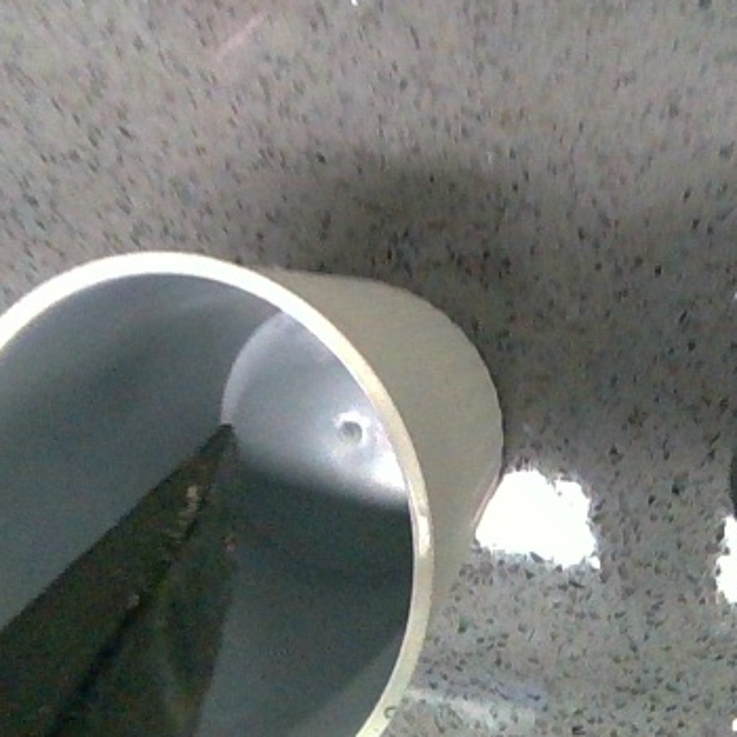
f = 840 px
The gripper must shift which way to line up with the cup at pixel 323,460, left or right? Left
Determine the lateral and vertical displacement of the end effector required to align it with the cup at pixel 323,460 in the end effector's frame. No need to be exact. Left by 3 centimetres / down by 8 centimetres
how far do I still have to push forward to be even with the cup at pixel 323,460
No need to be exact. About 8 centimetres
